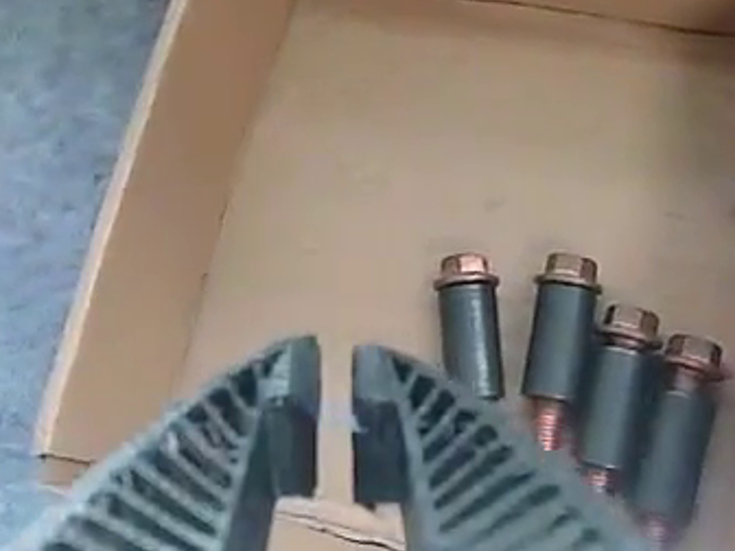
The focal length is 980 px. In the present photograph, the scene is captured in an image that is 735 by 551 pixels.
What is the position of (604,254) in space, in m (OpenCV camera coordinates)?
(0.077, -0.006, 0.314)

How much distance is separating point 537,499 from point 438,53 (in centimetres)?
27.1

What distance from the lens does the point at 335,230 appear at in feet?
1.127

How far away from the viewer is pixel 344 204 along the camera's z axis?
345 millimetres

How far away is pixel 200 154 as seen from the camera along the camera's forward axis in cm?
33.4

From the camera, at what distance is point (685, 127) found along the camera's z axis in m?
0.316

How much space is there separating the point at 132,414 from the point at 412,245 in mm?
103

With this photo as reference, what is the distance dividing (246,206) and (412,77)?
2.96 inches

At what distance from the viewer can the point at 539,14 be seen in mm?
342

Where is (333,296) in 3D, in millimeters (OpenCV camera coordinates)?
(-11, 7, 338)

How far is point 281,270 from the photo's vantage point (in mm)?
345

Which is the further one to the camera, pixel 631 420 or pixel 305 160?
pixel 305 160

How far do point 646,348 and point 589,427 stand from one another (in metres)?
0.029

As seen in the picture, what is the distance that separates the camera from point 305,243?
34.6 cm

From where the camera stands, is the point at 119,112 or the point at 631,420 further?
the point at 119,112

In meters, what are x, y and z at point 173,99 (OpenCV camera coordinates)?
(-0.060, -0.055, 0.310)

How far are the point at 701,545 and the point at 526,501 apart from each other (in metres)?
0.210

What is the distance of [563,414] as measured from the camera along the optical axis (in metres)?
0.298

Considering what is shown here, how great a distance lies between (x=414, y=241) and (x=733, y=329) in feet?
0.352

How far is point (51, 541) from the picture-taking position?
0.310 feet
